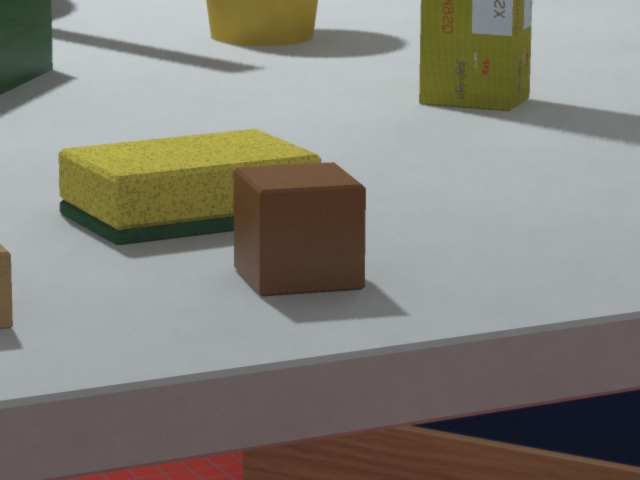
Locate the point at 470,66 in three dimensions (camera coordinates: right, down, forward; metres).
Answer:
(0.076, -0.087, 1.245)

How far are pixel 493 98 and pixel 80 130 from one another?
0.691 ft

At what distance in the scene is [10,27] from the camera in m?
1.284

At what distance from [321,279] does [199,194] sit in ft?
0.322

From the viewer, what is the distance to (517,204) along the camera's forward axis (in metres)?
1.052

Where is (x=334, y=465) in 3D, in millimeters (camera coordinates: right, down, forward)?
(15, 227, 2489)

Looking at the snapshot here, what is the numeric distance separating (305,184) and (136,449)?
5.57 inches

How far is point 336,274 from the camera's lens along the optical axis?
3.001 feet

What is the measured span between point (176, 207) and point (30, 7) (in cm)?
35.2

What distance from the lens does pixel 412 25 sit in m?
1.494

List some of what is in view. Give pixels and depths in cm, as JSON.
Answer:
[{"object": "block", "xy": [299, 228], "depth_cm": 90.6}]

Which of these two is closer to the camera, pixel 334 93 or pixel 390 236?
pixel 390 236

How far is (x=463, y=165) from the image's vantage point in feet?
3.689

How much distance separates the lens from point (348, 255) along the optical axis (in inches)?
35.99

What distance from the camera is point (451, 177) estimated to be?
43.34 inches

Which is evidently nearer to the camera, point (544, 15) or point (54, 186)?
point (54, 186)

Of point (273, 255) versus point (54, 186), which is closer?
point (273, 255)

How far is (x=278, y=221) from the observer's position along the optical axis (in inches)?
35.57
